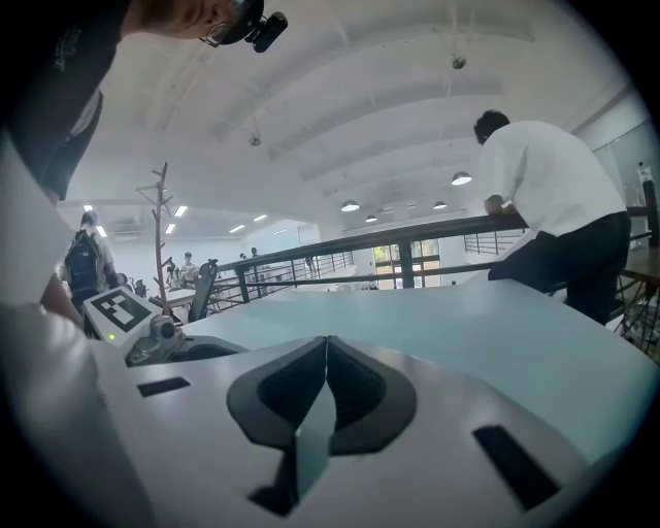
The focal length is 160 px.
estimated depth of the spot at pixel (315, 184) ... 16.1 ft
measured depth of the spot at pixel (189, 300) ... 4.4 ft
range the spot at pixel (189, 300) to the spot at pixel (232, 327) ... 4.9 ft
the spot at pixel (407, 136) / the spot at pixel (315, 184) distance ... 10.2 ft
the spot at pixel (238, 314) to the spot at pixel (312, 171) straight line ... 15.8 ft
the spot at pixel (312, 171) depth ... 14.5 ft
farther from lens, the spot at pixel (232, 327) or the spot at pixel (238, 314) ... the spot at pixel (238, 314)
